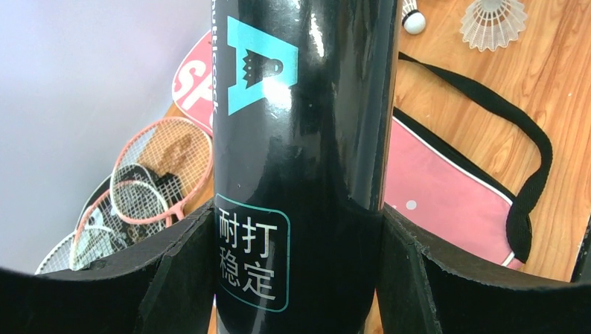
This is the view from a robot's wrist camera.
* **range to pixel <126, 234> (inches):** 21
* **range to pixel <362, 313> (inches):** 4
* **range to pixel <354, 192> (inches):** 4
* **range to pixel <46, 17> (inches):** 21
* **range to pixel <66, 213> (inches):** 25
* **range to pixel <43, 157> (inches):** 23
